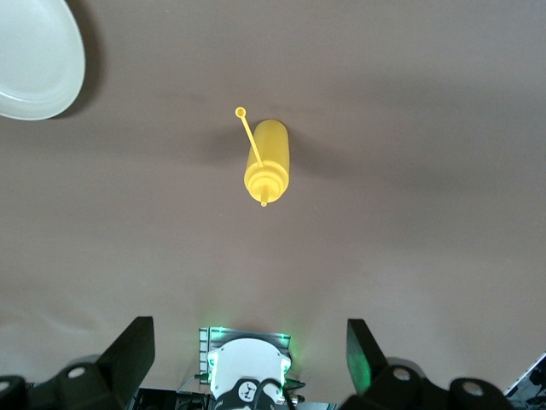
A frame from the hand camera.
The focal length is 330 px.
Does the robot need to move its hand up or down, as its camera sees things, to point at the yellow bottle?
Up
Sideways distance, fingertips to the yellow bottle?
Right by 0.5 centimeters
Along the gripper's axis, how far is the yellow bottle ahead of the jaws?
About 18.8 centimeters
